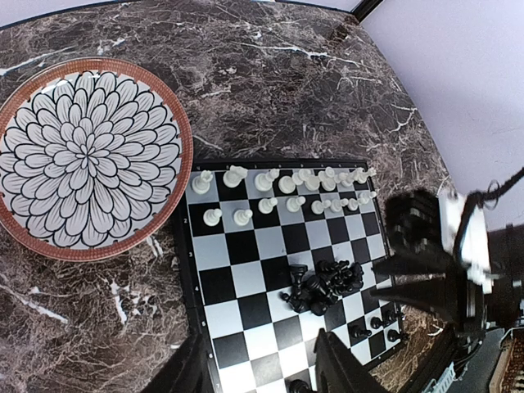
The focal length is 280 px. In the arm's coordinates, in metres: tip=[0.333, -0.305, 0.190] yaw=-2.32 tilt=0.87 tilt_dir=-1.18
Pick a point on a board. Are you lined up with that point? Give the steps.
Board: pixel (235, 266)
Going straight down, the gripper lands at: (177, 314)
Error right in the picture ~ 0.051 m
Error up in the picture ~ 0.048 m
Picture right, in the arm's axes = (cos(yaw), sin(yaw)) = (cos(-2.32), sin(-2.32)) = (-0.681, -0.732)
Picture up, in the arm's axes = (-sin(yaw), cos(yaw)) = (0.732, -0.681)
Move = error right * picture right + error up * picture up = 0.051 * (-0.681, -0.732) + 0.048 * (0.732, -0.681) = (0.000, -0.070) m
New position = tip + move = (0.333, -0.305) + (0.000, -0.070) = (0.333, -0.375) m
Length of the move = sqrt(0.000**2 + (-0.070)**2) = 0.070 m
Lined up (within 0.02 m)? 0.070 >= 0.02, so no
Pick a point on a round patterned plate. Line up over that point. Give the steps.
Round patterned plate: pixel (97, 142)
Going straight down, the gripper lands at: (177, 314)
Error right in the picture ~ -0.097 m
Error up in the picture ~ 0.156 m
Picture right, in the arm's axes = (cos(yaw), sin(yaw)) = (cos(-2.32), sin(-2.32)) = (-0.681, -0.732)
Picture up, in the arm's axes = (-sin(yaw), cos(yaw)) = (0.732, -0.681)
Move = error right * picture right + error up * picture up = -0.097 * (-0.681, -0.732) + 0.156 * (0.732, -0.681) = (0.180, -0.035) m
New position = tip + move = (0.333, -0.305) + (0.180, -0.035) = (0.513, -0.340) m
Length of the move = sqrt(0.180**2 + (-0.035)**2) = 0.183 m
Already lined up (within 0.02 m)? 0.183 >= 0.02, so no
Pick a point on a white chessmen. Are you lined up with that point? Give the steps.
White chessmen: pixel (237, 173)
Going straight down, the gripper lands at: (177, 314)
Error right in the picture ~ 0.042 m
Error up in the picture ~ 0.131 m
Picture right, in the arm's axes = (cos(yaw), sin(yaw)) = (cos(-2.32), sin(-2.32)) = (-0.681, -0.732)
Picture up, in the arm's axes = (-sin(yaw), cos(yaw)) = (0.732, -0.681)
Move = error right * picture right + error up * picture up = 0.042 * (-0.681, -0.732) + 0.131 * (0.732, -0.681) = (0.067, -0.120) m
New position = tip + move = (0.333, -0.305) + (0.067, -0.120) = (0.400, -0.425) m
Length of the move = sqrt(0.067**2 + (-0.120)**2) = 0.137 m
Lined up (within 0.02 m)? 0.137 >= 0.02, so no
